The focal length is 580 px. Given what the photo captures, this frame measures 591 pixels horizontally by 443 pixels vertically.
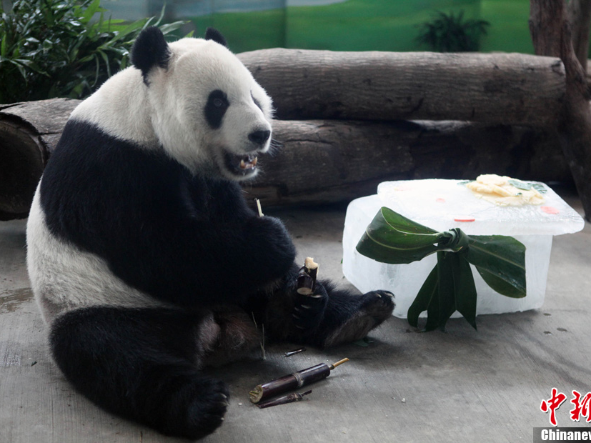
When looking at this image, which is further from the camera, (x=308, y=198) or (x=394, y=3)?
(x=394, y=3)

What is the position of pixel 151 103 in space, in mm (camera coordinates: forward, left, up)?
(2194, 540, 442)

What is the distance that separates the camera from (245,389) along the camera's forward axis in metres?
2.31

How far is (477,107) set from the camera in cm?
470

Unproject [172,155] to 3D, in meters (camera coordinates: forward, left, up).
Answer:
(2.17, 0.46, 0.25)

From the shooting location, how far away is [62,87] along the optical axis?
4.99 meters

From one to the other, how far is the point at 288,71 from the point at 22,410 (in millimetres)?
3166

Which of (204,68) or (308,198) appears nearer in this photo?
(204,68)

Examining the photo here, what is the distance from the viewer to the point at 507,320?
3.00 metres

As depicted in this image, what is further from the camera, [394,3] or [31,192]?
[394,3]

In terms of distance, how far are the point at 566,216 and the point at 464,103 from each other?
79.1 inches

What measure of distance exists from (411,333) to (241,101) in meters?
1.42

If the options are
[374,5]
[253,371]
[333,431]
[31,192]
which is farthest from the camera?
[374,5]

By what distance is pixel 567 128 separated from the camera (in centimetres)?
486

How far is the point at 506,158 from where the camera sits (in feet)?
16.9

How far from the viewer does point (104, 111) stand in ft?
7.17

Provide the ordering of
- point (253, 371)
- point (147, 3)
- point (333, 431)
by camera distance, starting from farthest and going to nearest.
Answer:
point (147, 3) > point (253, 371) > point (333, 431)

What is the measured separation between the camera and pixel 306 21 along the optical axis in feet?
26.8

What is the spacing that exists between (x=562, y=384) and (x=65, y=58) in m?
4.49

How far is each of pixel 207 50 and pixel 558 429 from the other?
191cm

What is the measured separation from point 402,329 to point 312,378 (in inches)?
28.1

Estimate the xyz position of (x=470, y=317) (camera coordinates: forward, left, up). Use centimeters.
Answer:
(274, -83, -46)

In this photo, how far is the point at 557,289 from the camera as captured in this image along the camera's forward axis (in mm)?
3406
